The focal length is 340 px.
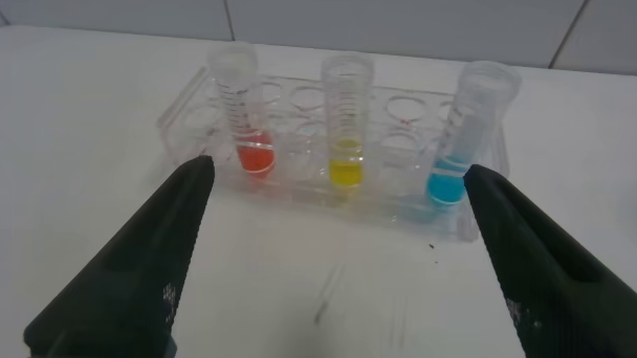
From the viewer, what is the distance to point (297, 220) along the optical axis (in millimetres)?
278

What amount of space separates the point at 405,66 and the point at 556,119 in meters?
0.170

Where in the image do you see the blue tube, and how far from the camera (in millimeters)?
(465,135), 202 millimeters

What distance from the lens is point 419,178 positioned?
29.6cm

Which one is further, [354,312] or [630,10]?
[630,10]

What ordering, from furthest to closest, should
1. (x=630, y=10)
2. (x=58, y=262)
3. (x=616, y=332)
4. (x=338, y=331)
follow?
(x=630, y=10), (x=58, y=262), (x=338, y=331), (x=616, y=332)

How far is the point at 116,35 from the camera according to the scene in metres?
0.503

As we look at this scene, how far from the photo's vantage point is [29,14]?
506 mm

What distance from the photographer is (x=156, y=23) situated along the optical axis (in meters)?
0.473

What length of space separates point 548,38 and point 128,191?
468mm

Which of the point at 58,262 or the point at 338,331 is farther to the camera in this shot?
the point at 58,262

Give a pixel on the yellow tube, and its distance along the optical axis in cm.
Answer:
[347, 126], 23.3 cm

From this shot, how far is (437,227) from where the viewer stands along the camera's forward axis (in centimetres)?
26.5

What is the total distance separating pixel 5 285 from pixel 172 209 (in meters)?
0.276

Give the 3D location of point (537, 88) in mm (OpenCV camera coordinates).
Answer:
(242, -100, 380)

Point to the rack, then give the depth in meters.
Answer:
(291, 104), 0.258 meters

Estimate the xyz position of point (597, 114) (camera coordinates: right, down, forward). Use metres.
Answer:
(0.282, -0.065, 0.348)

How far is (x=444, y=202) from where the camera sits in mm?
246

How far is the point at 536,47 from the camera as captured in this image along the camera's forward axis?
390 mm

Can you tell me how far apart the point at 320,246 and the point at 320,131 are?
0.089 meters
